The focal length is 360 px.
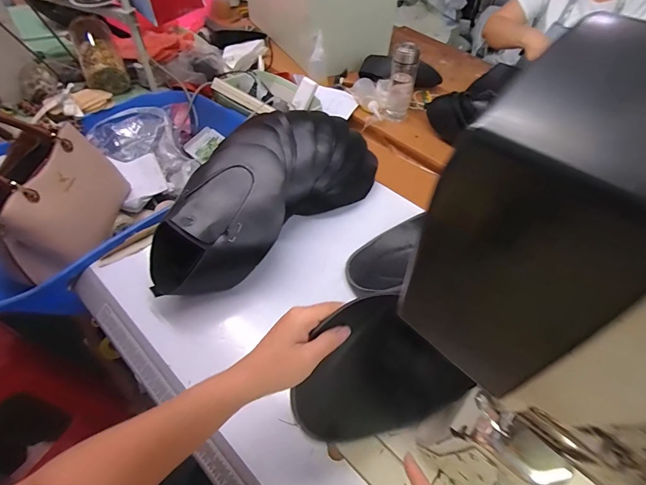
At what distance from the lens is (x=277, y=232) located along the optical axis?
1.775 ft

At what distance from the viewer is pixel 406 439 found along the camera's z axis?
0.424 metres

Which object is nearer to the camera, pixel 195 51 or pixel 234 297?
pixel 234 297

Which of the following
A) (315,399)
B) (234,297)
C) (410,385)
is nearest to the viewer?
(315,399)

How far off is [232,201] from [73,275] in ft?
0.910

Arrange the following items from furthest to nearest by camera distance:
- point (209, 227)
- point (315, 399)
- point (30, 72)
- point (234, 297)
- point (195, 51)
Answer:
point (195, 51) > point (30, 72) > point (234, 297) > point (209, 227) > point (315, 399)

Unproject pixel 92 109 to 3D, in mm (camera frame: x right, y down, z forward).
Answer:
(-567, -328, 891)

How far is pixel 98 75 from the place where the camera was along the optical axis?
93.7cm

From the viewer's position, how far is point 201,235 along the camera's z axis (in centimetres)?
49.5

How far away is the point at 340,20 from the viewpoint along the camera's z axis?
44.03 inches

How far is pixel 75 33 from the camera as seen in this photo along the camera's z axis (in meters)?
0.927

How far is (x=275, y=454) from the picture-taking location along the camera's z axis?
0.429 m

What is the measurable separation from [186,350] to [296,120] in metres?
0.412

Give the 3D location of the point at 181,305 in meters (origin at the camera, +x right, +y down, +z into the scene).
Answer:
(-0.208, 0.092, 0.542)

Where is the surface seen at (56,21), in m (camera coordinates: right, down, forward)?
(-0.917, -0.763, 1.236)

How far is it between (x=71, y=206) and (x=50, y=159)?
0.089 meters

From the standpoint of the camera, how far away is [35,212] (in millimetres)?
614

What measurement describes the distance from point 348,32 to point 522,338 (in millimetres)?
1253

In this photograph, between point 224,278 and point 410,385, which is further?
point 224,278

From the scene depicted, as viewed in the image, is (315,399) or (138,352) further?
(138,352)

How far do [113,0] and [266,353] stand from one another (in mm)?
1005

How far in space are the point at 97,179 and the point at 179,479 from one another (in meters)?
0.841

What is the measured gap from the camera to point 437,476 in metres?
0.403
